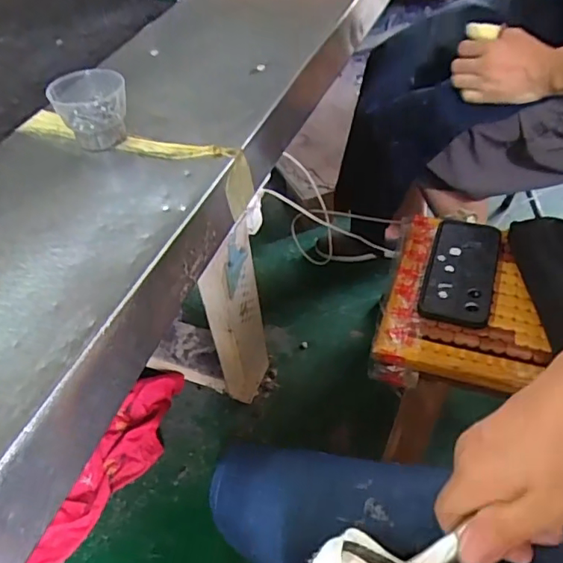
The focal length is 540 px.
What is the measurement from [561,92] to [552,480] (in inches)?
25.94

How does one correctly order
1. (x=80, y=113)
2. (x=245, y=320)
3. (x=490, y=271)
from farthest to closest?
(x=245, y=320), (x=490, y=271), (x=80, y=113)

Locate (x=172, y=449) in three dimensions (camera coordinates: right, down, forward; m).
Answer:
(-0.211, 0.326, 1.045)

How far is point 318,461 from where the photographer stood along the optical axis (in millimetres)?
440

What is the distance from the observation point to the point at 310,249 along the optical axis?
142.7 centimetres

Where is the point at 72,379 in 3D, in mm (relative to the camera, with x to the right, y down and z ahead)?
(-124, 59, 321)

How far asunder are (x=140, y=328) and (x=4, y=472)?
118mm

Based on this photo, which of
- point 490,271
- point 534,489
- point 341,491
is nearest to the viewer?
point 534,489

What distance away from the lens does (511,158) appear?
2.851 ft

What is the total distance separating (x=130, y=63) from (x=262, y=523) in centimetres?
51.8

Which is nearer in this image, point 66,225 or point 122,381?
point 122,381

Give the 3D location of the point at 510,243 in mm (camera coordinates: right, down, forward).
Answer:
(288, -47, 677)

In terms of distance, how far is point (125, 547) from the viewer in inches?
36.50

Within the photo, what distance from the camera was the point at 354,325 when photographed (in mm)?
1215

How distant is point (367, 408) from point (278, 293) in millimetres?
447

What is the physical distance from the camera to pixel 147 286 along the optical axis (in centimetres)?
37.0

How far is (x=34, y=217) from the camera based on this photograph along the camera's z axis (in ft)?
1.369

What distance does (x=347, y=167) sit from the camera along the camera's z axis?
923 millimetres

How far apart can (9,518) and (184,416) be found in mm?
830

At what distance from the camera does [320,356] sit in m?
1.163

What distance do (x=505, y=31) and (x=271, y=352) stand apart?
737 mm

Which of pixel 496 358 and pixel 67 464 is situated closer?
pixel 67 464

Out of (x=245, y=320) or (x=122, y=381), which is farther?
(x=245, y=320)
